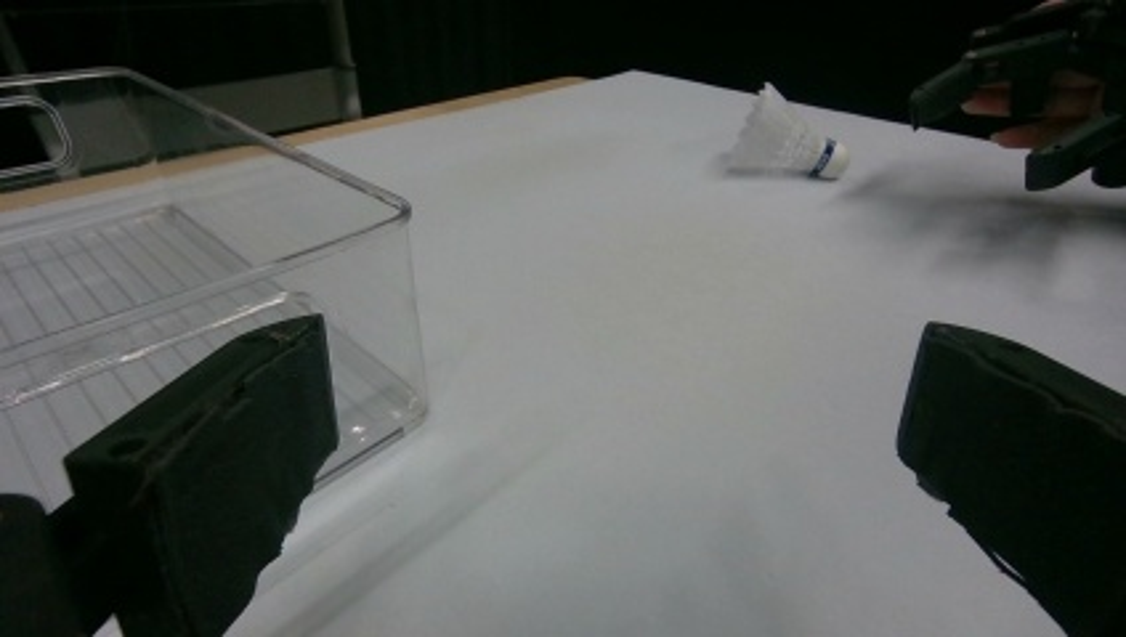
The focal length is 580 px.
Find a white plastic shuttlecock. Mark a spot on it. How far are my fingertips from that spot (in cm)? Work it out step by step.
Where the fingertips would meet: at (612, 357), depth ≈ 11.4 cm
White plastic shuttlecock: at (779, 144), depth ≈ 41.0 cm
Forward = object depth - fingertip depth = 41.0 - 11.4 = 29.6 cm
Right of the fingertips ≈ 14.4 cm
Down from the fingertips ≈ -13.2 cm
Straight-line distance = √(forward² + right² + down²) = √(29.6² + 14.4² + (-13.2)²) = 35.5 cm
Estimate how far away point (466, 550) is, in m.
0.161
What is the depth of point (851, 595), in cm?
15.5
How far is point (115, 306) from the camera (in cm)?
25.2
